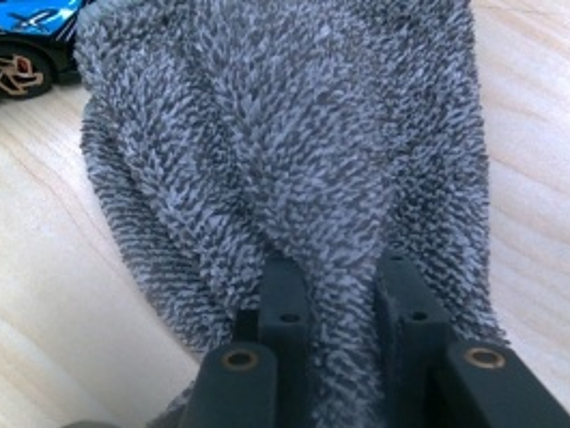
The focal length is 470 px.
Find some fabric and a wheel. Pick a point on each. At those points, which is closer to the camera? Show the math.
Fabric: pixel (287, 130), depth ≈ 9.1 cm
Wheel: pixel (9, 72), depth ≈ 13.5 cm
Comparison: 9.1 < 13.5
Closer: fabric
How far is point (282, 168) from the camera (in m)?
0.090
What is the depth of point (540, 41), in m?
0.156
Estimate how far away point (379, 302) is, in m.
0.083
